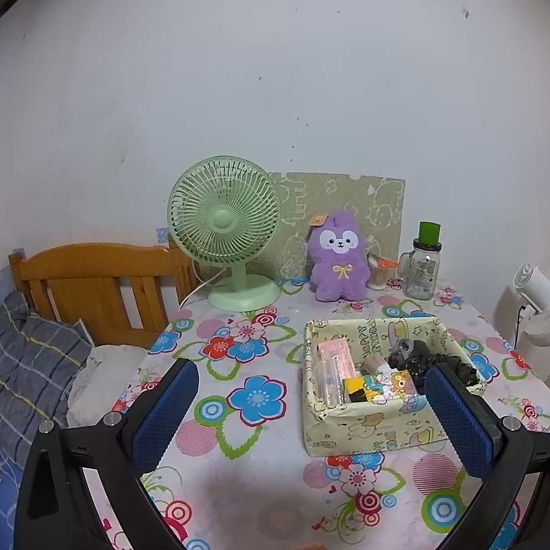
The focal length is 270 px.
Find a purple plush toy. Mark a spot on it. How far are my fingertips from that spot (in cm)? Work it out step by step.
Where the fingertips would meet: at (309, 354), depth ≈ 13.1 cm
Purple plush toy: at (335, 246), depth ≈ 63.1 cm
Ahead = object depth - fingertip depth = 63.1 - 13.1 = 50.0 cm
Right of the fingertips ≈ 5.9 cm
Down from the fingertips ≈ -12.0 cm
Distance = √(ahead² + right² + down²) = √(50.0² + 5.9² + (-12.0)²) = 51.8 cm
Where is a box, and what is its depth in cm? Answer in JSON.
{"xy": [348, 428], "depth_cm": 23.9}
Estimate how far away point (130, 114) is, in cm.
53.9
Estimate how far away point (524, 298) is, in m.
0.683
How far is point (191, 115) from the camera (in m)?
0.568
